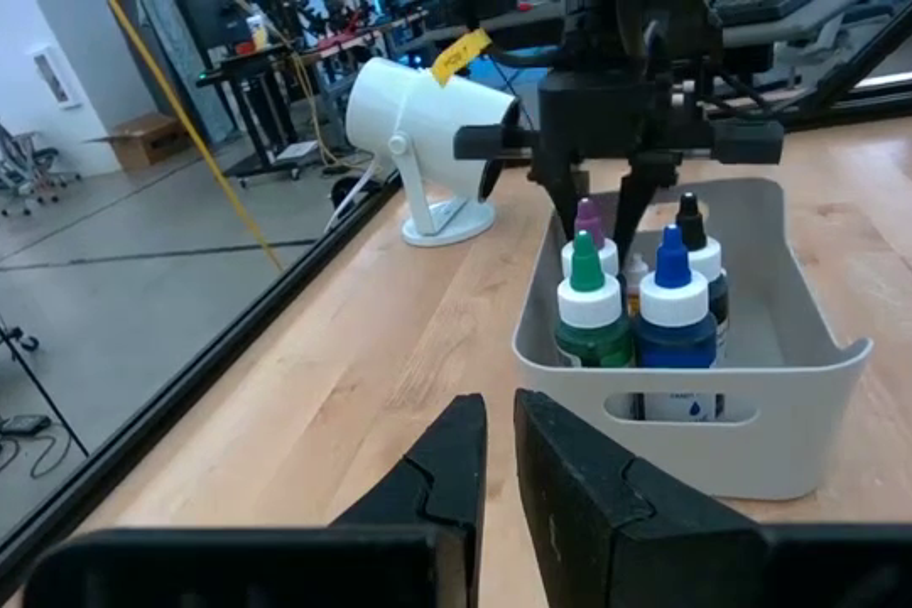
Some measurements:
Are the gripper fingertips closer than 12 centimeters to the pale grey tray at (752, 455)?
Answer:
nope
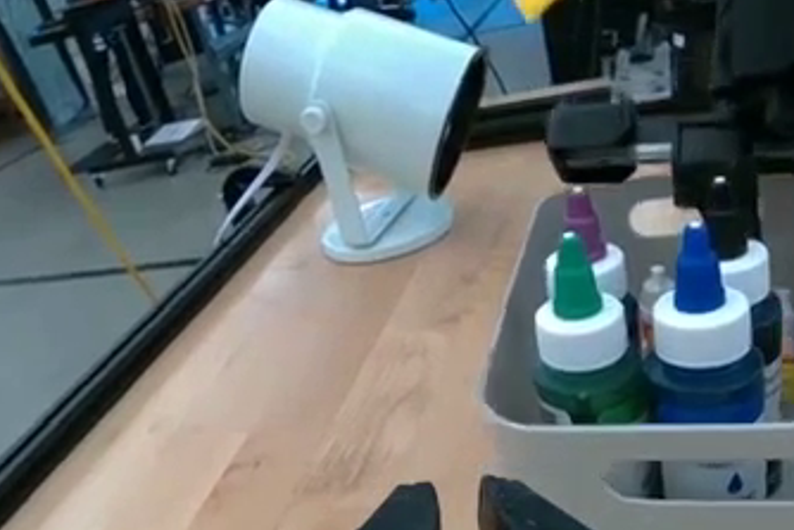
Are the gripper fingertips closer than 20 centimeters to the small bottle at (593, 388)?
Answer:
yep
